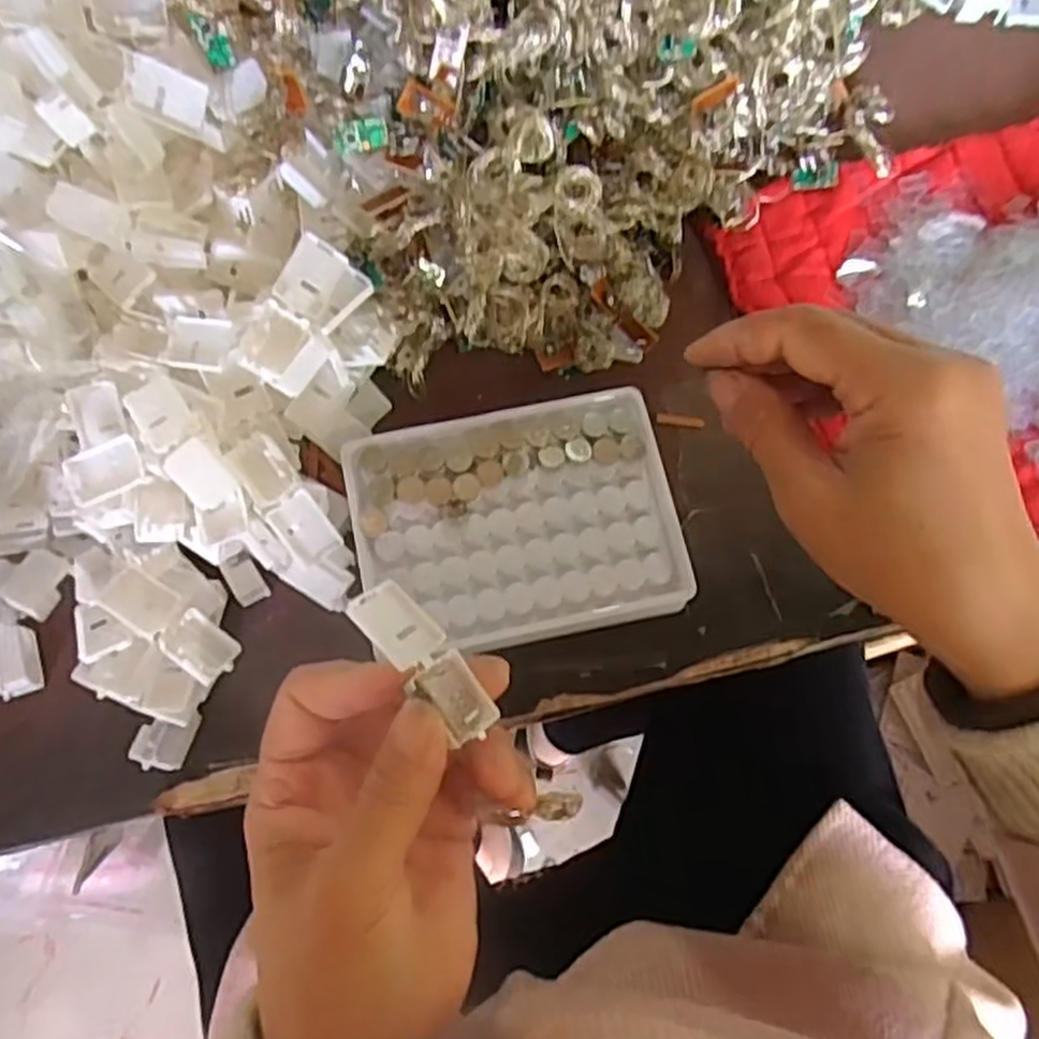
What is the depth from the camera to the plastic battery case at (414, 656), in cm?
24.6
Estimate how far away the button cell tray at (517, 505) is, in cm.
33.5
